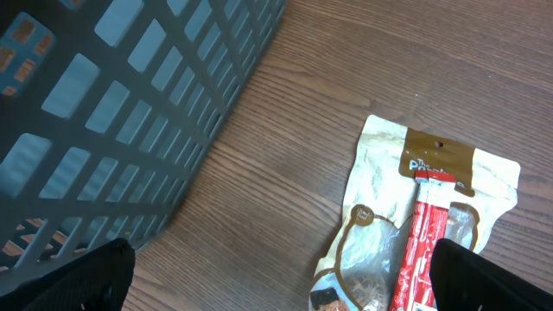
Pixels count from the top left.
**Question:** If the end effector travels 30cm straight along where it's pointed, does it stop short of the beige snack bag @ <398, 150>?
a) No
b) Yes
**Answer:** a

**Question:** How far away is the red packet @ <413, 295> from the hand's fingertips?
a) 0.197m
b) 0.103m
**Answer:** a

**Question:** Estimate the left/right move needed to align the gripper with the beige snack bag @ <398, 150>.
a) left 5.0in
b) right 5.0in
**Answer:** b

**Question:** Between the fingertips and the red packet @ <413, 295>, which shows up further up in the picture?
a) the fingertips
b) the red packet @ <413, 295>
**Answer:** a

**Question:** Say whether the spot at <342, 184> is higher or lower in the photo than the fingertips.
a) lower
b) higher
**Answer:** b

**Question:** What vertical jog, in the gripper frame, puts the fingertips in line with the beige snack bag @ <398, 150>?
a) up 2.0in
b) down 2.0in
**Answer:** b

